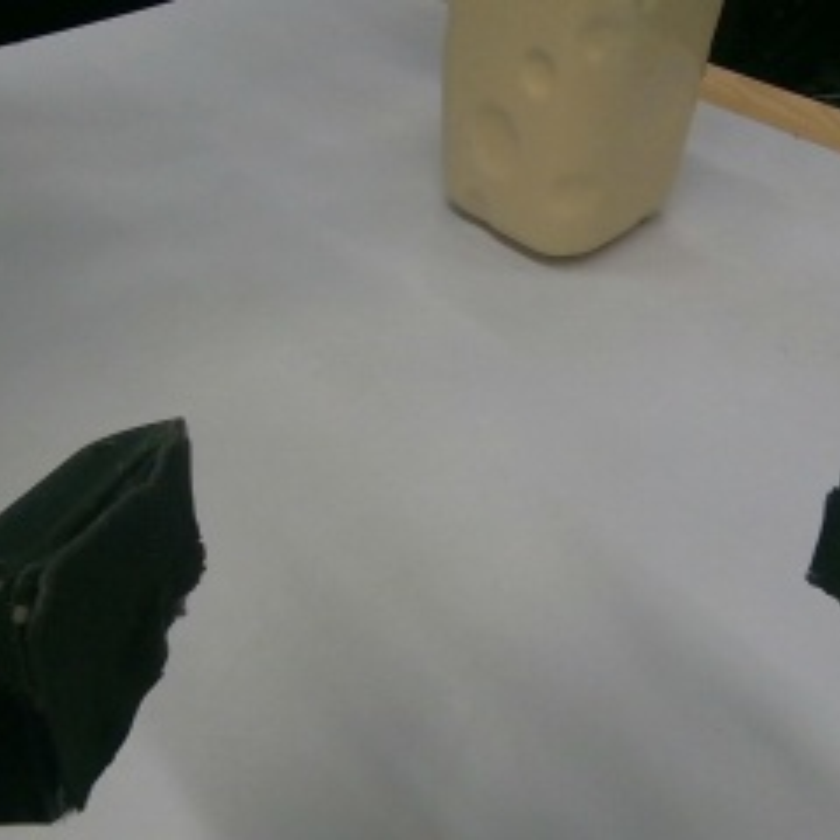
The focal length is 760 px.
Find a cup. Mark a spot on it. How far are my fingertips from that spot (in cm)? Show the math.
Where the fingertips would meet: pixel (492, 463), depth ≈ 11.2 cm
Cup: pixel (575, 113), depth ≈ 26.6 cm
Ahead = object depth - fingertip depth = 26.6 - 11.2 = 15.4 cm
Right of the fingertips ≈ 4.1 cm
Down from the fingertips ≈ -11.3 cm
Distance = √(ahead² + right² + down²) = √(15.4² + 4.1² + (-11.3)²) = 19.5 cm
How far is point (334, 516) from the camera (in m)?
0.229
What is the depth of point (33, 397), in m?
0.263
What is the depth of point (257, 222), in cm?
33.7
